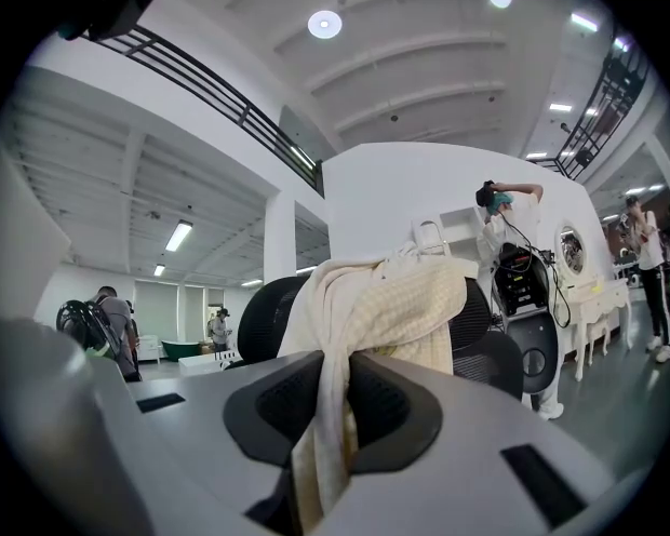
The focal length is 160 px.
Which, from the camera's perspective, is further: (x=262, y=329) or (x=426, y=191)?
(x=426, y=191)

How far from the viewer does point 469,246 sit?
1373 mm

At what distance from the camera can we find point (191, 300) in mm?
4185

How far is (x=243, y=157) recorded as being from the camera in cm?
120.0

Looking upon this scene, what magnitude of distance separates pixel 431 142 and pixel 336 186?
4.520 meters

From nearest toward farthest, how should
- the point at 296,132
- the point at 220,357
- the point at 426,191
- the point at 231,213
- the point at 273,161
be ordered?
the point at 273,161
the point at 426,191
the point at 231,213
the point at 220,357
the point at 296,132

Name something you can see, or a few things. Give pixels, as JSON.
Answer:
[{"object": "black mesh office chair", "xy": [260, 311]}, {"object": "cream garment", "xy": [385, 307]}]

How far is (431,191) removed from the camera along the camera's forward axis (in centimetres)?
173.3

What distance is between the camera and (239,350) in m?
0.206

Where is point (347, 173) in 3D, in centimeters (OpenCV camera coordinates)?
(19.4, -150.4, 238.6)

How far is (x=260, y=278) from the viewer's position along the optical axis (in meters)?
4.483

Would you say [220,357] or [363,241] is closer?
[363,241]

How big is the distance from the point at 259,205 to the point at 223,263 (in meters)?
2.656

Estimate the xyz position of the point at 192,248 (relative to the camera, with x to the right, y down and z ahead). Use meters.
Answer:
(-3.015, -0.436, 2.828)

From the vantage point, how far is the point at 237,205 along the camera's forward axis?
6.641ft

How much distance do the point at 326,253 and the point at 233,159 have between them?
2931mm

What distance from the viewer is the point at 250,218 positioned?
93.68 inches

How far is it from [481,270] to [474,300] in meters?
1.645
